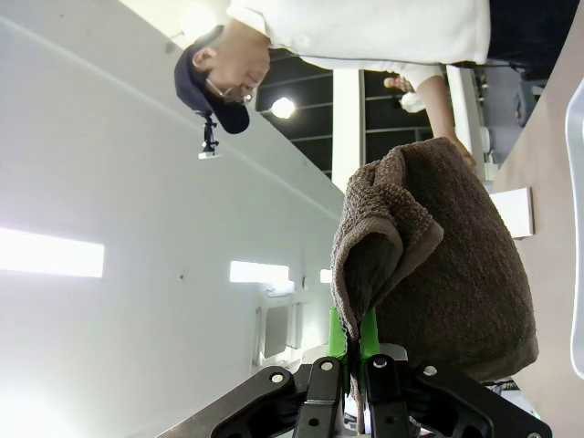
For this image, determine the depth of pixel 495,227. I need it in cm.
The distance between the lens and pixel 495,227 is 15 cm.
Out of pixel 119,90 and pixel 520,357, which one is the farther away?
Of pixel 119,90 and pixel 520,357, the more distant from the viewpoint is pixel 119,90.
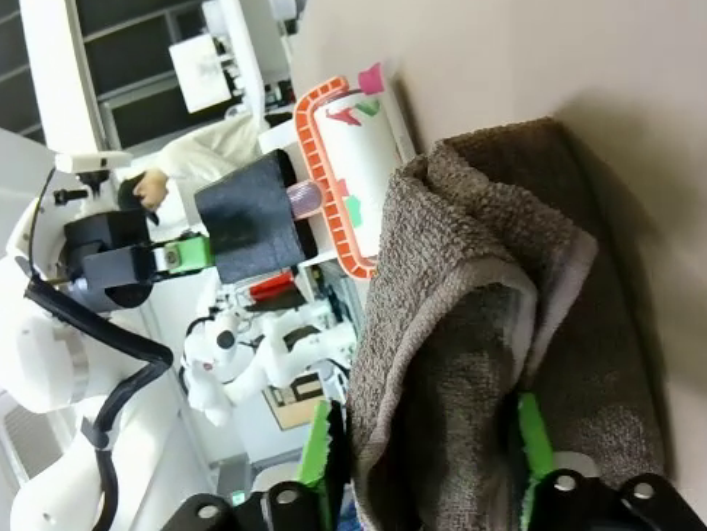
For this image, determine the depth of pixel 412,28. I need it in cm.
The distance between the lens and pixel 412,28 is 29 cm.
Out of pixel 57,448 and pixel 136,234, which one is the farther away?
Of pixel 57,448 and pixel 136,234, the more distant from the viewpoint is pixel 57,448.
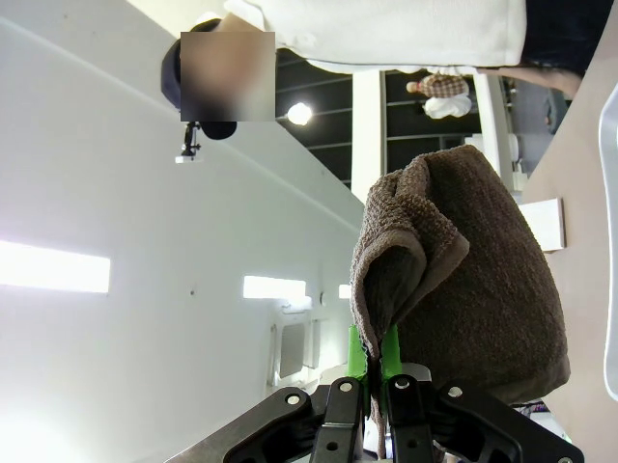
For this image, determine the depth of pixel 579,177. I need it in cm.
The distance between the lens and pixel 579,177 is 48 cm.
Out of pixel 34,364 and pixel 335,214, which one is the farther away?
Of pixel 34,364 and pixel 335,214, the more distant from the viewpoint is pixel 335,214.
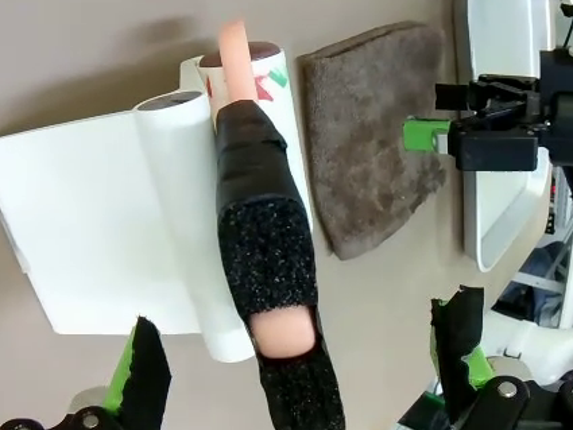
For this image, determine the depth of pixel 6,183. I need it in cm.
The distance between the lens and pixel 6,183 is 19 cm.
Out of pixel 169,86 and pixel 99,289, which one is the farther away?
Of pixel 169,86 and pixel 99,289, the more distant from the viewpoint is pixel 169,86.
